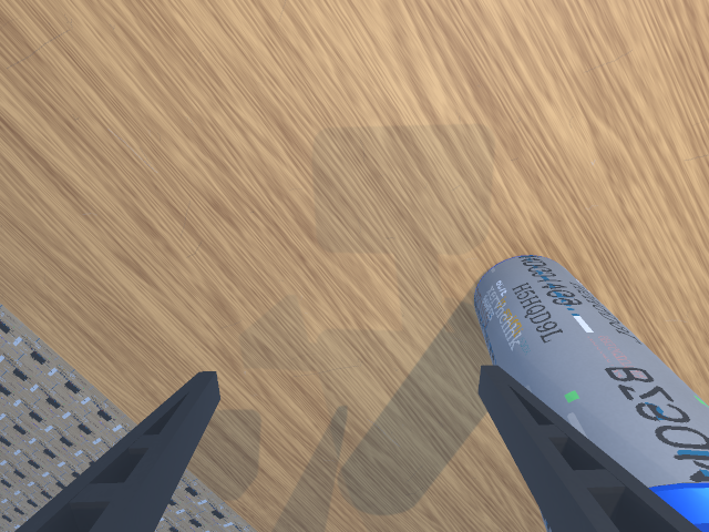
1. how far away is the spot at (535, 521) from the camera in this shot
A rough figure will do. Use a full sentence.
The distance between the lens and the spot at (535, 521) is 262 mm.
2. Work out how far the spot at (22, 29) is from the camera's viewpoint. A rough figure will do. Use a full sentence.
Relative to the camera, the spot at (22, 29) sits at a depth of 180 mm.
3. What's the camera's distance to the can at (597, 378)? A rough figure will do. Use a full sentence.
The camera is separated from the can at (597, 378) by 95 mm.
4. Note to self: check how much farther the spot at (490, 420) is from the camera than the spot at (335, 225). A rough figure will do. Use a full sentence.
Along the optical axis, the spot at (490, 420) lies beyond the spot at (335, 225) by 37 mm.
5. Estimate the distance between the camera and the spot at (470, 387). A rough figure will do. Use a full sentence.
Seen from the camera, the spot at (470, 387) lies at a depth of 223 mm.
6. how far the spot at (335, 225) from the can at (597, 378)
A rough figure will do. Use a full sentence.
In the real scene, the spot at (335, 225) and the can at (597, 378) are separated by 140 mm, point to point.
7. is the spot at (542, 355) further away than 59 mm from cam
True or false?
true
